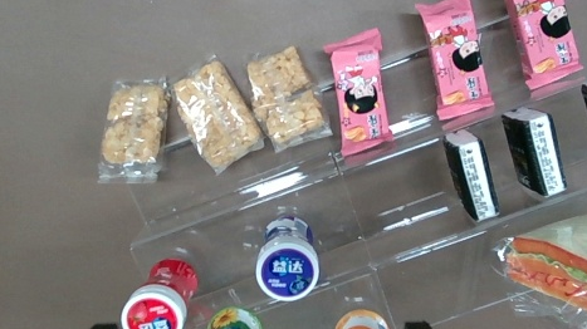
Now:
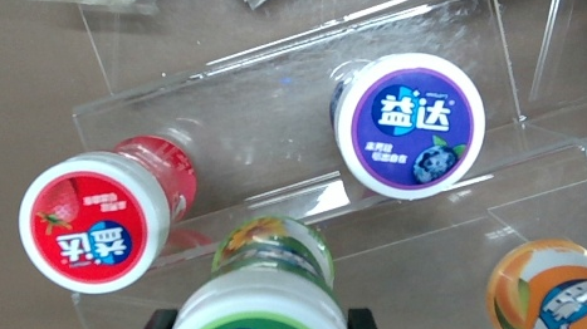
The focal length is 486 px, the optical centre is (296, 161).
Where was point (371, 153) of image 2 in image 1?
[270, 283]
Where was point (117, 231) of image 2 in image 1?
[164, 321]
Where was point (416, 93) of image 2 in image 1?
[287, 258]
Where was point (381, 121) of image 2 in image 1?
[273, 270]
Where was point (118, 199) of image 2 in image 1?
[164, 308]
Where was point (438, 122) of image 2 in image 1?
[297, 270]
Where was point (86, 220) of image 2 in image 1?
[150, 317]
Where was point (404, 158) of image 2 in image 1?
[284, 285]
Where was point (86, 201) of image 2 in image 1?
[150, 310]
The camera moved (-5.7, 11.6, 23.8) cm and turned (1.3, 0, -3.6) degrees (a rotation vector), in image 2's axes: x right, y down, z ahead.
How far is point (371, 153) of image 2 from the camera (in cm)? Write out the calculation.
In image 1: (270, 283)
Lens distortion: small
Without the rotation = (270, 283) rotated by (-1.3, 0, 3.6) degrees = (262, 293)
Parallax in y = 293 - 153 = 140 px
Pixels from centre = 293 - 161 = 132 px
Depth = (focal length * move down - pixels from centre * move ahead) / parallax = (486 * 11.6 - 132 * 23.8) / 140 = (5637.6 - 3141.6) / 140 = 2496 / 140 = 17.8 cm
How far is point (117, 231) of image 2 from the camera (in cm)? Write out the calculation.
In image 1: (164, 321)
Lens distortion: small
Without the rotation = (164, 321) rotated by (-1.3, 0, 3.6) degrees = (153, 325)
Parallax in y = 325 - 231 = 94 px
Pixels from centre = 325 - 161 = 164 px
Depth = (focal length * move down - pixels from centre * move ahead) / parallax = (486 * 11.6 - 164 * 23.8) / 94 = (5637.6 - 3903.2) / 94 = 1734.4 / 94 = 18.5 cm
